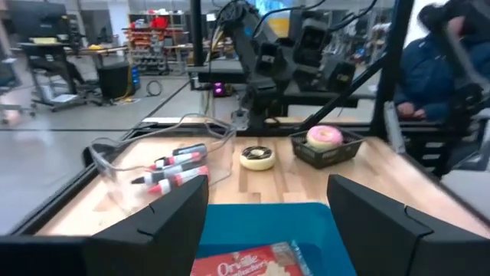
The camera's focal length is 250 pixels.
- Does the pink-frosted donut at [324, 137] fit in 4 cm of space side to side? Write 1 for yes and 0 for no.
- 0
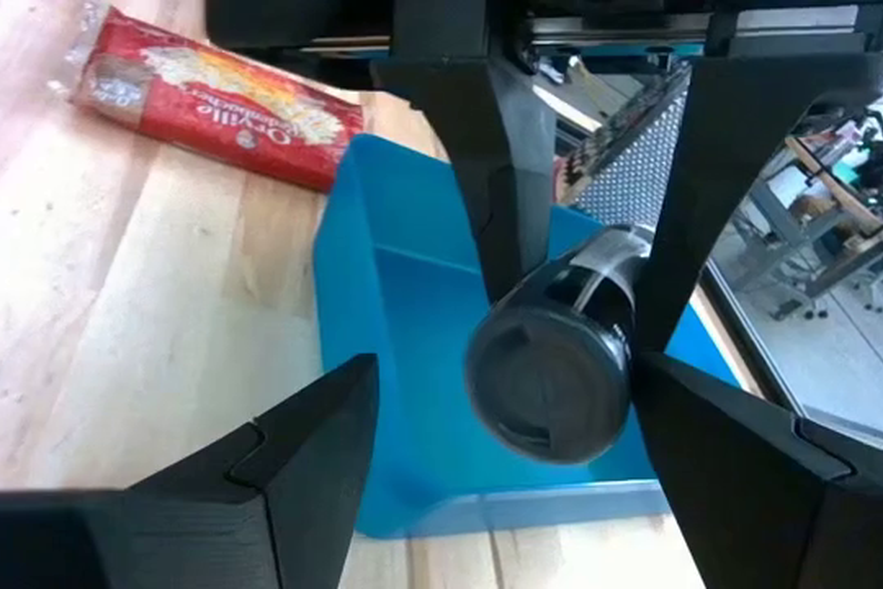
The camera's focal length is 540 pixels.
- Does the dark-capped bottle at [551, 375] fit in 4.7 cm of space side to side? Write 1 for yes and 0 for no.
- 1
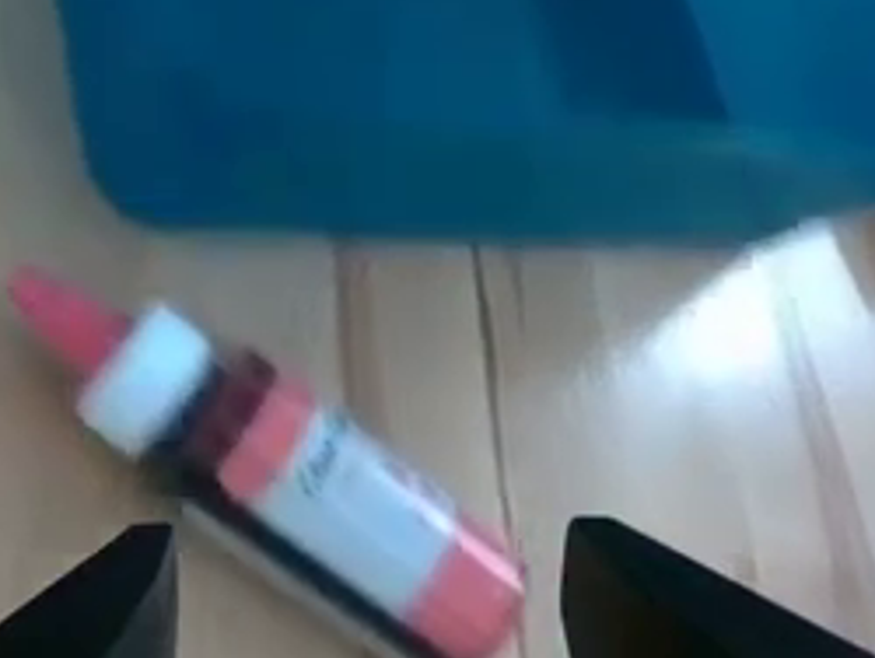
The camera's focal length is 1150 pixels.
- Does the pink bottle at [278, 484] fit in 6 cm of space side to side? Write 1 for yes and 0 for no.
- 1
